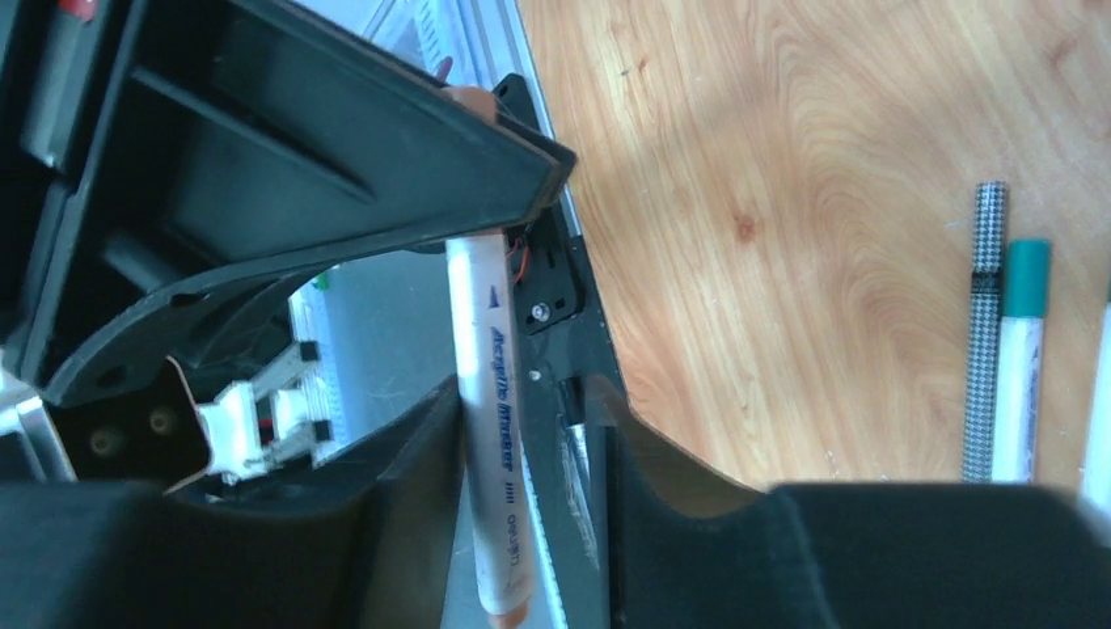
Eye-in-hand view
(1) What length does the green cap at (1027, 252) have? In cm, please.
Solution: 3.0 centimetres
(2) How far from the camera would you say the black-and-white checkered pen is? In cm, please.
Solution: 22.8 centimetres
